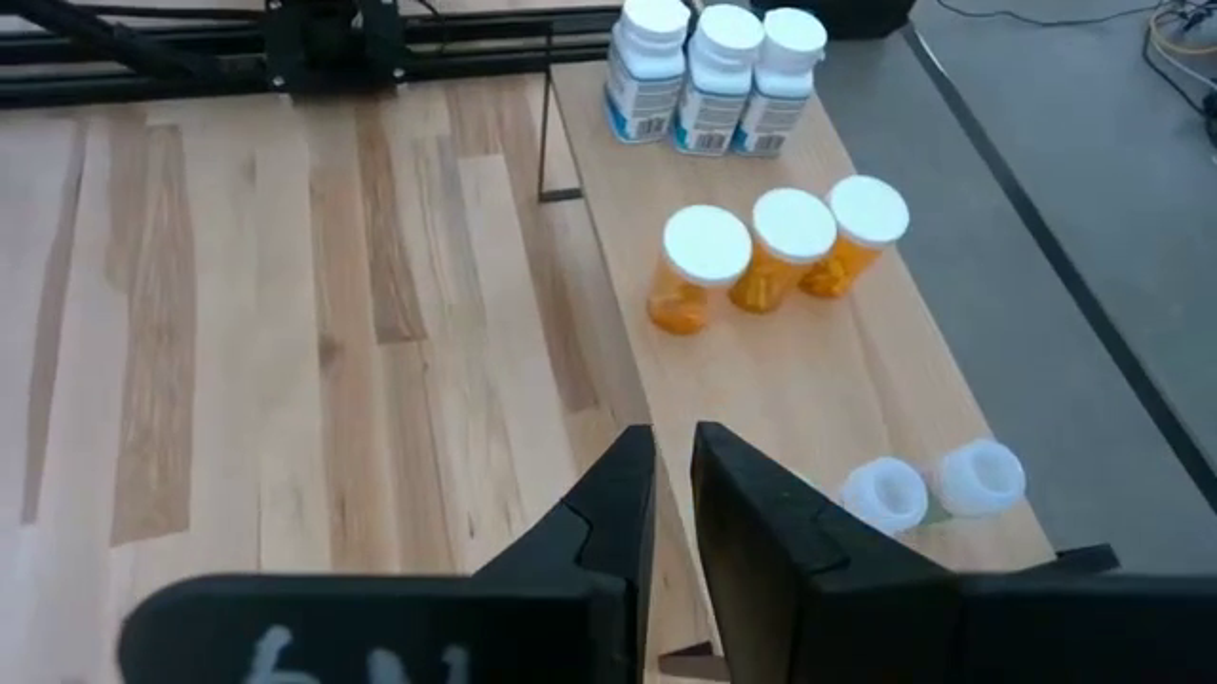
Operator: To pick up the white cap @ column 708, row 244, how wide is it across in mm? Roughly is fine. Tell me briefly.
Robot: 44 mm, roughly.
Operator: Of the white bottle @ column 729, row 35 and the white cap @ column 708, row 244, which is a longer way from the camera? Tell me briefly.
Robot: Looks like the white bottle.
